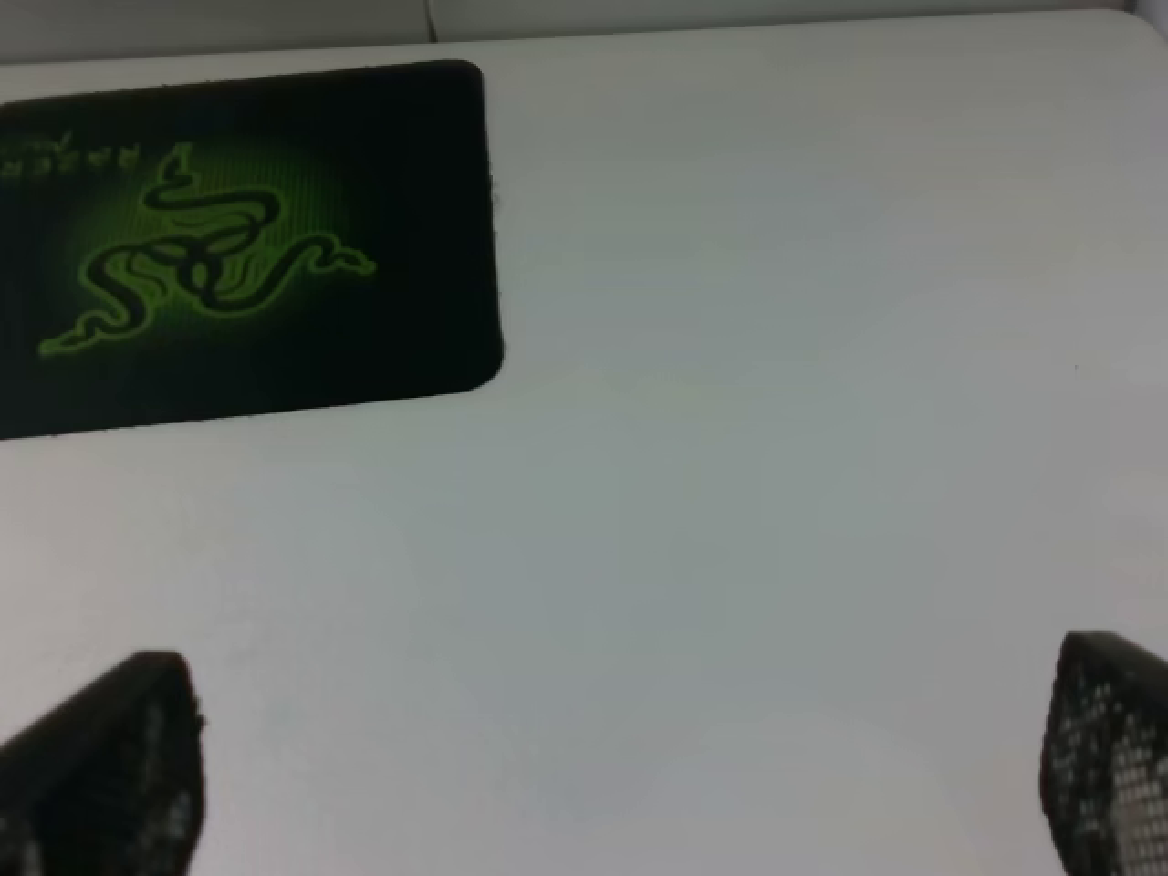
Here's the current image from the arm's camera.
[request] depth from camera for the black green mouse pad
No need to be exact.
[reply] It's about 22 inches away.
